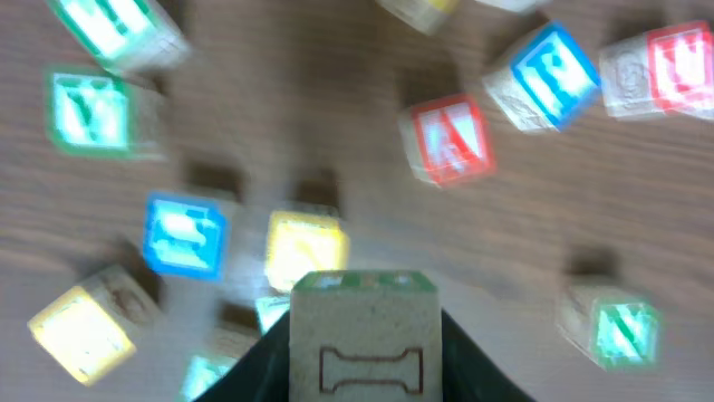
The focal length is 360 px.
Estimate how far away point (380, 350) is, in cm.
7.1
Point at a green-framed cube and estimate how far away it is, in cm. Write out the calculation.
Position in the image: (105, 124)
Endpoints: (104, 73), (104, 158)
Size in pixels = 158 − 73 = 85 px
True size ≈ 3.4 cm
Depth = focal length × true size ÷ size in pixels = 360 × 3.4 ÷ 85 = 14.4 cm
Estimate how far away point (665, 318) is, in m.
0.212
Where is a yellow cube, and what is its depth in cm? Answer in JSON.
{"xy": [308, 240], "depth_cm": 15.8}
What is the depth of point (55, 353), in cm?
15.7
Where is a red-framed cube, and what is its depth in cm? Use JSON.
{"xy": [442, 124], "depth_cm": 15.5}
